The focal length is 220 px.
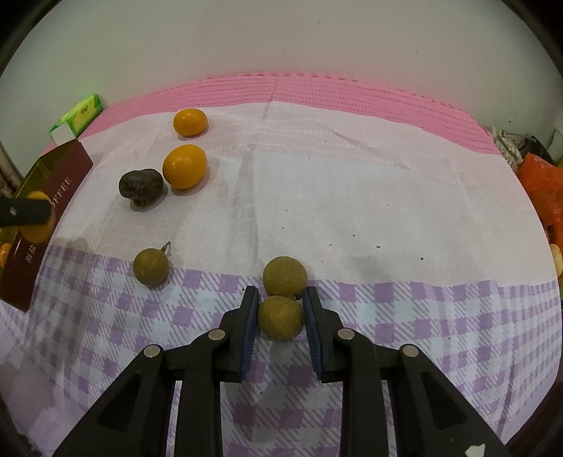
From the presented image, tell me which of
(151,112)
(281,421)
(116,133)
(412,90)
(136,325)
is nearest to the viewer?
(281,421)

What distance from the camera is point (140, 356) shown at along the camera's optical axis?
6.0 cm

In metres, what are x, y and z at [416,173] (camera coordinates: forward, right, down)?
(0.188, 0.143, -0.069)

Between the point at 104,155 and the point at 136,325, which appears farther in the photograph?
the point at 104,155

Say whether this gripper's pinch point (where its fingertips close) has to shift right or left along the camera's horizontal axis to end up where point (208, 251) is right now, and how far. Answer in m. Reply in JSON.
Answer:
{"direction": "left", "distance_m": 0.050}

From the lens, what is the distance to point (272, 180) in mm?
175

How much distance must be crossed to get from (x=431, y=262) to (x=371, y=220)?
6.0 cm

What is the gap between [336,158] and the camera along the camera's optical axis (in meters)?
0.192

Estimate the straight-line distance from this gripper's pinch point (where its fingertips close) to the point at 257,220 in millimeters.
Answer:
58

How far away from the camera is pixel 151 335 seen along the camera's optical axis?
0.112m

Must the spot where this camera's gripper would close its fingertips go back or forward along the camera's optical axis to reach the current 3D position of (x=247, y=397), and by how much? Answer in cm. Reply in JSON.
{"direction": "back", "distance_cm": 3.3}

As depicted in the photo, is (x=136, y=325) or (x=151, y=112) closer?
(x=136, y=325)

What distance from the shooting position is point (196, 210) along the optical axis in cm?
16.2

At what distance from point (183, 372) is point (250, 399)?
0.181ft

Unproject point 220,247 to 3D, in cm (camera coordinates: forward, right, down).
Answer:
(14.5, -4.0, 0.6)

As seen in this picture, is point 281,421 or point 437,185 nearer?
point 281,421

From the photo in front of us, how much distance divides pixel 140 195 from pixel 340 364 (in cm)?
17.9

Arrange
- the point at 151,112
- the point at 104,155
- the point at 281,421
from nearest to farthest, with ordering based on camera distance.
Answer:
the point at 281,421, the point at 104,155, the point at 151,112

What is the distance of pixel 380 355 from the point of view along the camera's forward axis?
0.068 metres

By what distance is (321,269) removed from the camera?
0.448 ft

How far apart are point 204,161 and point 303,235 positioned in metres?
0.102

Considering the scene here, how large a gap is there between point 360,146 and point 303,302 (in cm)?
17.8

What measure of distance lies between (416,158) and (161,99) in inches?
16.97

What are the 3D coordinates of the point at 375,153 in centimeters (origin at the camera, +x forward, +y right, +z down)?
(20.1, 10.1, -9.1)

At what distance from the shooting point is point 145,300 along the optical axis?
124 millimetres

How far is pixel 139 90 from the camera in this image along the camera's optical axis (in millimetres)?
333

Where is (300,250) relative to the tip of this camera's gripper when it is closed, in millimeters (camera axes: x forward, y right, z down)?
(14, 12, -29)
